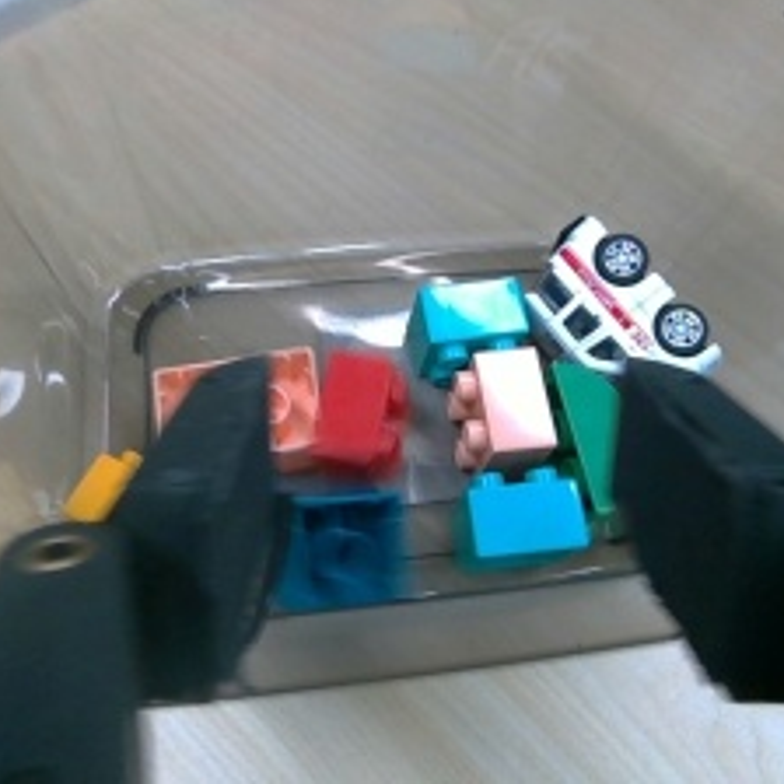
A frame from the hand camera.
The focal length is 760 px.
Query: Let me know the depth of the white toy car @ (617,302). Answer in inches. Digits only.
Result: 9.1
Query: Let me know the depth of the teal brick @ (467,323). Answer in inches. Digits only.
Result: 9.2
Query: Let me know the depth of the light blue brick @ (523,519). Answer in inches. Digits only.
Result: 8.1
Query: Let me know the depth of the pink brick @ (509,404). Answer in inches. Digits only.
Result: 8.8
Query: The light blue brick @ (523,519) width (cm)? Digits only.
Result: 2.1
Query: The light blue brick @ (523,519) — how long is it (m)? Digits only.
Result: 0.033
